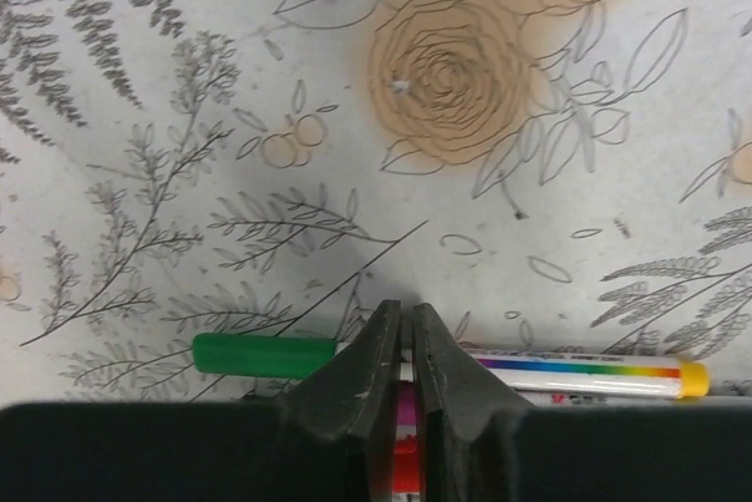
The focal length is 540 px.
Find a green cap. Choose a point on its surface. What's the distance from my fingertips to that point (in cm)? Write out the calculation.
Where the fingertips would meet: at (406, 316), depth ≈ 14.9 cm
Green cap: at (263, 354), depth ≈ 15.2 cm
Ahead = object depth - fingertip depth = 15.2 - 14.9 = 0.3 cm
Right of the fingertips ≈ -4.0 cm
Down from the fingertips ≈ 1.1 cm
Distance = √(ahead² + right² + down²) = √(0.3² + (-4.0)² + 1.1²) = 4.2 cm
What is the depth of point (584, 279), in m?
0.144
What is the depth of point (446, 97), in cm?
13.4
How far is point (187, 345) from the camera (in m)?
0.165
